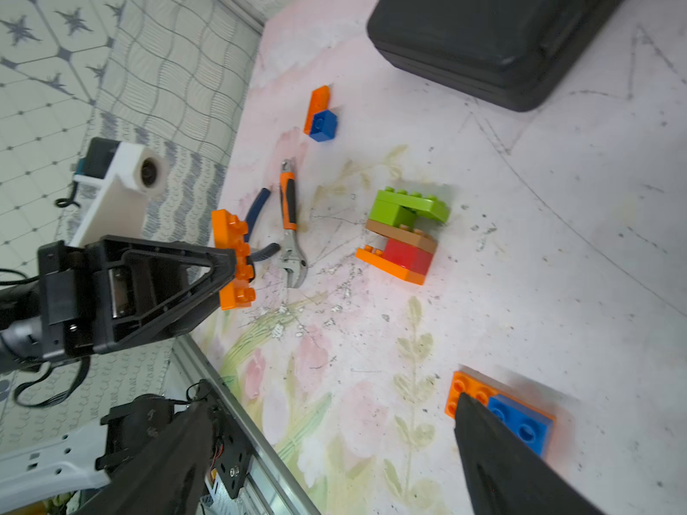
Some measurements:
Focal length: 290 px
Input: Where in the image do you see the orange-handled wrench, and how far from the camera (in cm)? If it isn't there, say 'can't see it'.
Output: (290,223), 41.7cm
Input: Point (384,114) is how far from the camera (cm)? Digits only.
Output: 34.6
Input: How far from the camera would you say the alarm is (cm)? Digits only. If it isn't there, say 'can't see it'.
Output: can't see it
